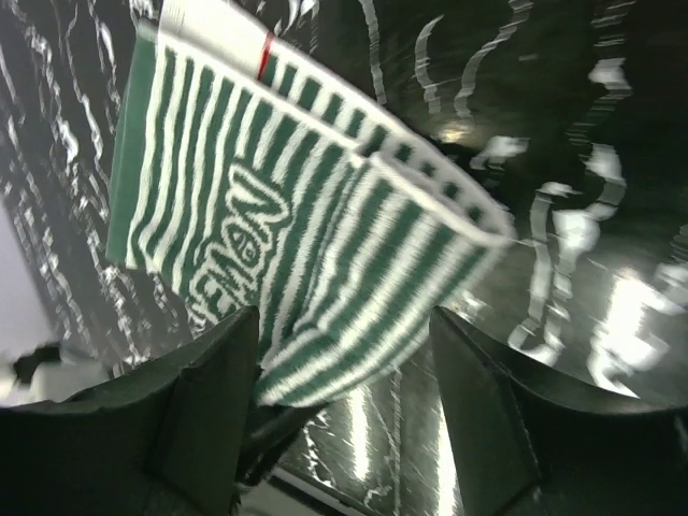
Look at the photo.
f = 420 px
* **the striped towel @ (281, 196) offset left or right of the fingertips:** Left: 3.7 cm
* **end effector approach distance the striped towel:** 10.8 cm
